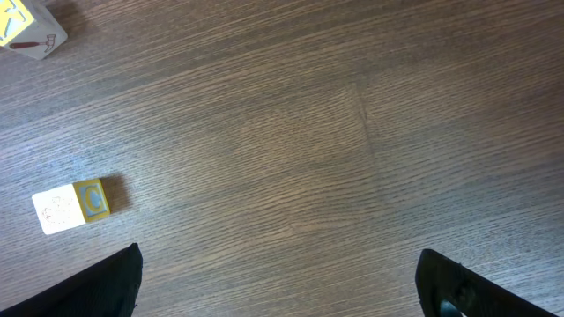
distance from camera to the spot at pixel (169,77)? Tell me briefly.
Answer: The distance from the camera to the spot at pixel (169,77) is 22.1 centimeters.
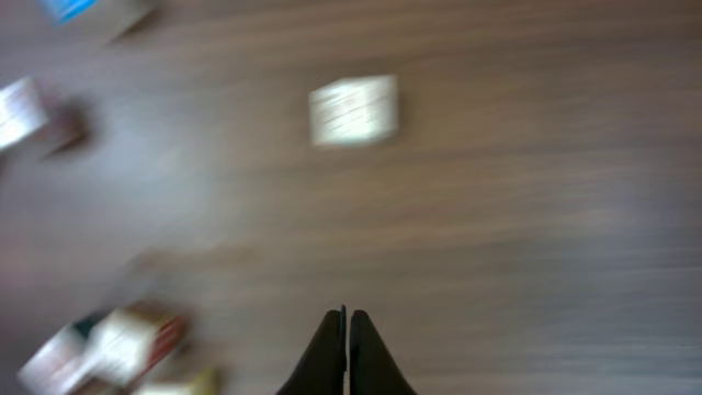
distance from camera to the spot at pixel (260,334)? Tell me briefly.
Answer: The distance from the camera to the spot at pixel (260,334) is 22.6 centimeters.
